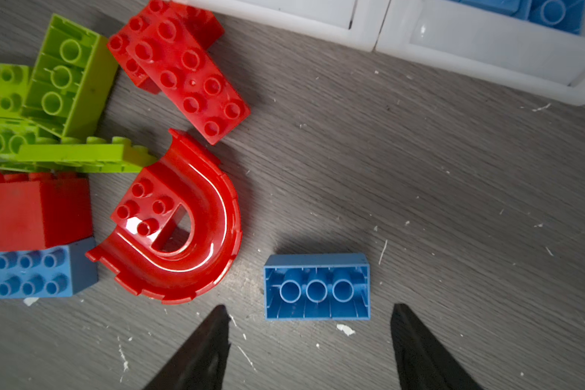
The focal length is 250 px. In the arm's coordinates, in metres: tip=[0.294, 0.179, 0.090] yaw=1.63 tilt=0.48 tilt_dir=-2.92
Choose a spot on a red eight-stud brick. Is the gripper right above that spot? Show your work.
Red eight-stud brick: pixel (186, 76)
Spot straight below the gripper: (318, 262)
Gap right in the picture ≈ -0.072 m
Gap up in the picture ≈ 0.101 m
Picture right, in the arm's axes = (cos(yaw), sin(yaw)) = (cos(1.63), sin(1.63)) = (-0.059, 0.998)
Picture up, in the arm's axes = (-sin(yaw), cos(yaw)) = (-0.998, -0.059)
Move = gap right × picture right + gap up × picture up = -0.072 × (-0.059, 0.998) + 0.101 × (-0.998, -0.059) = (-0.097, -0.078) m
New position = tip + move = (0.294, 0.179) + (-0.097, -0.078) = (0.197, 0.101) m
Length of the move = √((-0.097)² + (-0.078)²) = 0.124 m
Lined up (within 0.02 m)? 0.124 ≥ 0.02, so no
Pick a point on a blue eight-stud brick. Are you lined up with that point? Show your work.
Blue eight-stud brick: pixel (28, 269)
Spot straight below the gripper: (318, 262)
Gap right in the picture ≈ -0.186 m
Gap up in the picture ≈ -0.007 m
Picture right, in the arm's axes = (cos(yaw), sin(yaw)) = (cos(1.63), sin(1.63)) = (-0.059, 0.998)
Picture up, in the arm's axes = (-sin(yaw), cos(yaw)) = (-0.998, -0.059)
Move = gap right × picture right + gap up × picture up = -0.186 × (-0.059, 0.998) + (-0.007) × (-0.998, -0.059) = (0.018, -0.185) m
New position = tip + move = (0.294, 0.179) + (0.018, -0.185) = (0.312, -0.006) m
Length of the move = √(0.018² + (-0.185)²) = 0.186 m
Lined up (within 0.02 m)? 0.186 ≥ 0.02, so no
